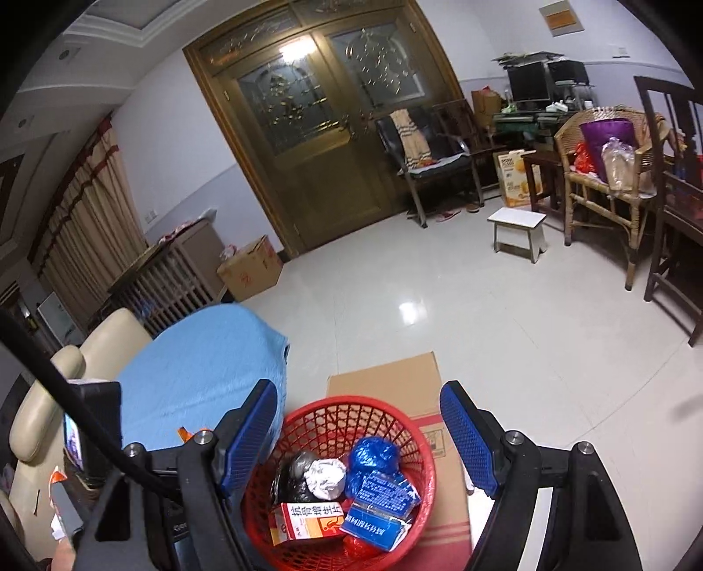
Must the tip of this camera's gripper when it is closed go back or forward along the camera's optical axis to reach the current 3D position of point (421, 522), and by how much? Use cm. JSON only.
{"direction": "forward", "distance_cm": 5.9}

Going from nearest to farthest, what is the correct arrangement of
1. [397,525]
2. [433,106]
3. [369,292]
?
[397,525], [369,292], [433,106]

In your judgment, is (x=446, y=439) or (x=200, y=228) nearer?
(x=446, y=439)

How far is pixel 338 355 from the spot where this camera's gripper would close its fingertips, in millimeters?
1180

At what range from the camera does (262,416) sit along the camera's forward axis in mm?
95

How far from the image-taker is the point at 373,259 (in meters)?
1.943

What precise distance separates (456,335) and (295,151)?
82.78 inches

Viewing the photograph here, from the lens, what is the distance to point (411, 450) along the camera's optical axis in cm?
29.2

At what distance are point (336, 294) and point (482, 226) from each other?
3.726 feet

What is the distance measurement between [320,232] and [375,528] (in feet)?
8.492

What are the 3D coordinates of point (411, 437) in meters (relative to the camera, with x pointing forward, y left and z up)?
(0.279, -0.064, -0.147)

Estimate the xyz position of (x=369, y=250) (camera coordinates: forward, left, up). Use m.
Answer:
(2.106, -0.108, 0.467)

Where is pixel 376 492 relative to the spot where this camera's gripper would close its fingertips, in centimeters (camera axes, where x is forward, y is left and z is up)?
(12.8, -2.3, -17.3)

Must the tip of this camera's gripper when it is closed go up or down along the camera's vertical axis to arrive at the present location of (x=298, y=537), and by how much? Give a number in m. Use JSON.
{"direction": "down", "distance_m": 0.205}

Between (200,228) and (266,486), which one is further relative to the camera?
(200,228)

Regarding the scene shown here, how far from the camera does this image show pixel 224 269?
214.6 cm

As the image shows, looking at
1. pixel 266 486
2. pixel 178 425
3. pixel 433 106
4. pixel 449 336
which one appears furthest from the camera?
pixel 433 106

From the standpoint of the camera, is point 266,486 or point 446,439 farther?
point 446,439

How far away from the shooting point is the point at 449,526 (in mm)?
258

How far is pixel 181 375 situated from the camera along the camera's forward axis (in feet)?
1.598

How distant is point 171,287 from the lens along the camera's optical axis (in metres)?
1.938

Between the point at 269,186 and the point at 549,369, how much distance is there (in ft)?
8.252

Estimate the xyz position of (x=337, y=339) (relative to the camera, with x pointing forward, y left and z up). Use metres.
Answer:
(1.390, 0.093, -0.158)

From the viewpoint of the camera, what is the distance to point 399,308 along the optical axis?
1.387 metres

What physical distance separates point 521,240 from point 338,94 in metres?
1.972

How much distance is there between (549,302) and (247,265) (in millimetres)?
2167

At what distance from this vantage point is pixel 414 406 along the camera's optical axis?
0.438 metres
